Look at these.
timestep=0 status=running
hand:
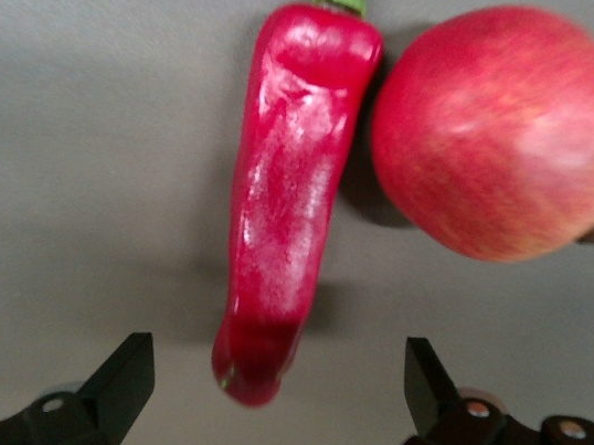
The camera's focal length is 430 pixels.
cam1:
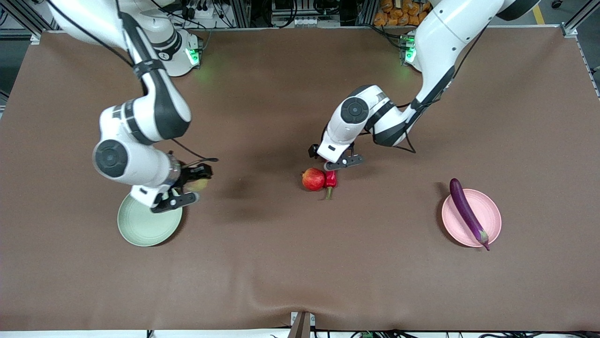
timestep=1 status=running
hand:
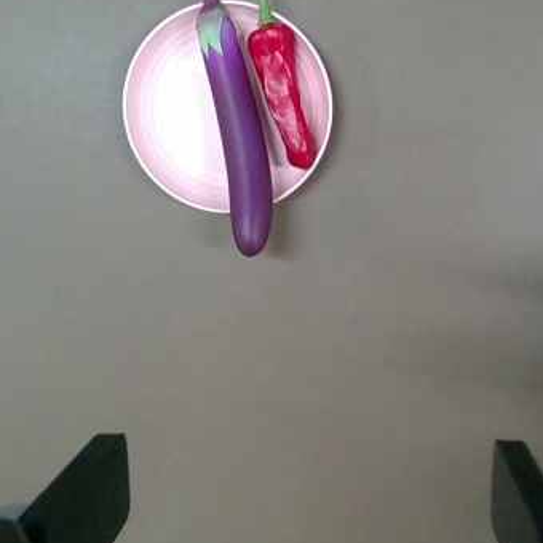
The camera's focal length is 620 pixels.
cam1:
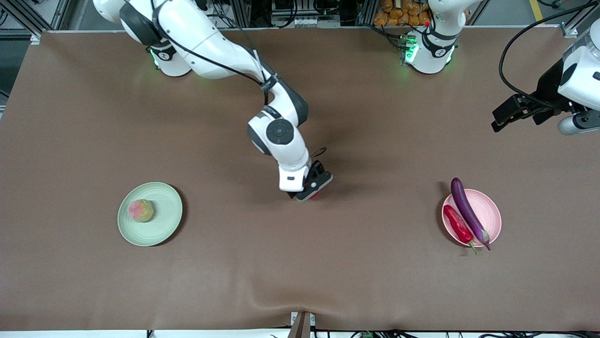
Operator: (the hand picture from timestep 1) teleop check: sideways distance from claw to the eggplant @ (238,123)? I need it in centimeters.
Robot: left: 9.0
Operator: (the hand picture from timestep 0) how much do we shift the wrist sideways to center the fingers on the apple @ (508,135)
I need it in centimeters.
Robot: right: 6.0
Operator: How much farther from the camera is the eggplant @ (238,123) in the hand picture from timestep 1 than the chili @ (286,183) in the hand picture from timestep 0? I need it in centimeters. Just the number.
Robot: 42.0
